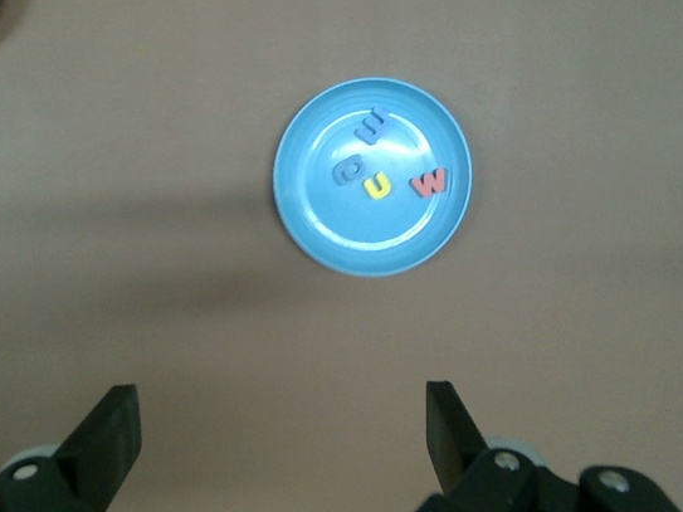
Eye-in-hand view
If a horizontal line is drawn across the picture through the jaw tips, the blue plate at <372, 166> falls above it.
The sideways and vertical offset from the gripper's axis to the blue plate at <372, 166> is 7 cm to the right and 7 cm up.
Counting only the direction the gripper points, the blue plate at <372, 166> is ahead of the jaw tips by 35 cm.
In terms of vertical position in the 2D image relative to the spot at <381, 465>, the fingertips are further up.
